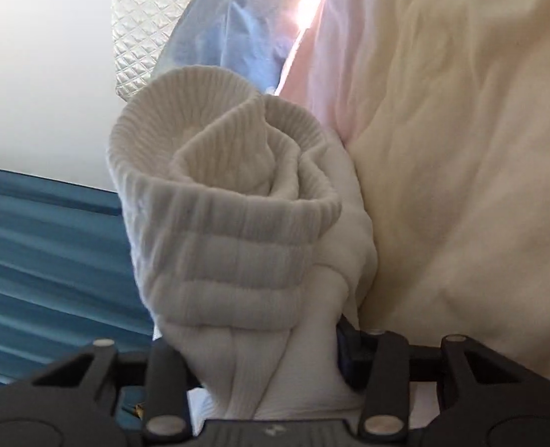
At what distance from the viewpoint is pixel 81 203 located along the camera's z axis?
1.965 metres

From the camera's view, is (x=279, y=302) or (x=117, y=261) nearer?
(x=279, y=302)

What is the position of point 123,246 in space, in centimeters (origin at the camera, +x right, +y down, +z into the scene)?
(-85.2, 12.4, 196.4)

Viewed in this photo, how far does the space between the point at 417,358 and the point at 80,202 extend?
2.224 m

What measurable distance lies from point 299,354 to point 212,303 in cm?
2.8

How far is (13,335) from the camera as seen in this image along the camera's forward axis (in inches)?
62.47

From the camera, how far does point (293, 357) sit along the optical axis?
0.096m

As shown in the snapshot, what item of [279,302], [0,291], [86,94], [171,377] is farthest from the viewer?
[0,291]

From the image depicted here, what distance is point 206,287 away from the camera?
91 millimetres

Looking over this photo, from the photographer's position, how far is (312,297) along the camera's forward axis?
105 mm

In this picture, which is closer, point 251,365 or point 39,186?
point 251,365

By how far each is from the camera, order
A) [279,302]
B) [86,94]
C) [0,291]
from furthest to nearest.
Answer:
[0,291] → [86,94] → [279,302]

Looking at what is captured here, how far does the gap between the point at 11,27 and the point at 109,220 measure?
1244 mm

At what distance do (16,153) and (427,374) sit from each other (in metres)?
2.254

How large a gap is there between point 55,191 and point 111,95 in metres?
0.952

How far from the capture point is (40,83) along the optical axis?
1.241 m

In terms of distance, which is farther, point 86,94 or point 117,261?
point 117,261

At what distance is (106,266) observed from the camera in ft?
6.200

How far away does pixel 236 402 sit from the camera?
0.093 metres

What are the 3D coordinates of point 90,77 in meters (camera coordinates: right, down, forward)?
(-0.713, -0.567, 1.232)

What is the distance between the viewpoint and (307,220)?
0.093m

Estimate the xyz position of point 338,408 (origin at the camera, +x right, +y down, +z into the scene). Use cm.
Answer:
(1.8, 5.1, 9.2)

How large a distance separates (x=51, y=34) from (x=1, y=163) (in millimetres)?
1197
